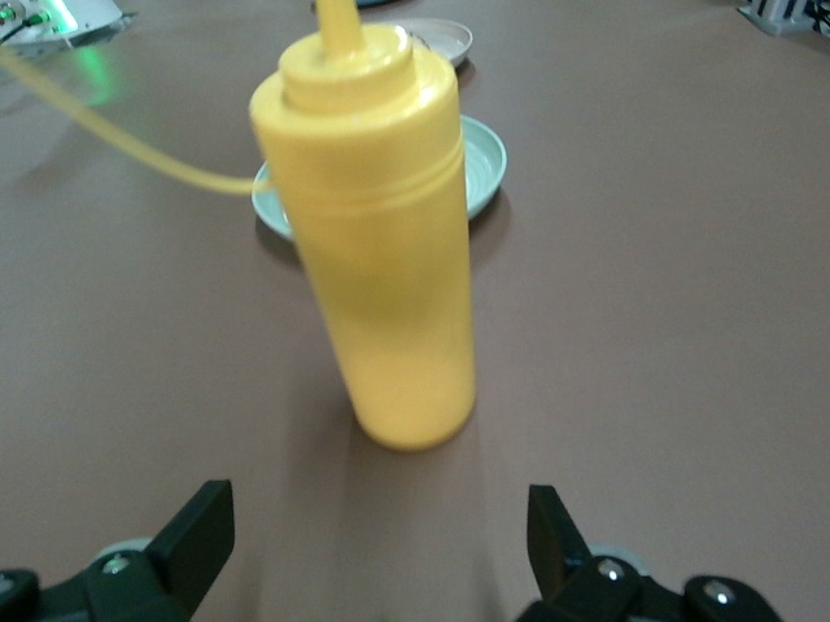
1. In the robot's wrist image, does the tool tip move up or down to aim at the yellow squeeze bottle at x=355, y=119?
up
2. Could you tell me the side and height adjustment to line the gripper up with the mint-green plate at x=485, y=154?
6.8 cm right / 15.9 cm up
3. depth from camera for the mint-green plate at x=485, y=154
40.5 cm
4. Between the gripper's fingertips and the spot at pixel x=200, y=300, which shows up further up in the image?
the spot at pixel x=200, y=300
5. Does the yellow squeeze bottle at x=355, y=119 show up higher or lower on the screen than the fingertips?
higher
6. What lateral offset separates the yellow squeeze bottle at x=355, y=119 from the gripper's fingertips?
0.5 cm left
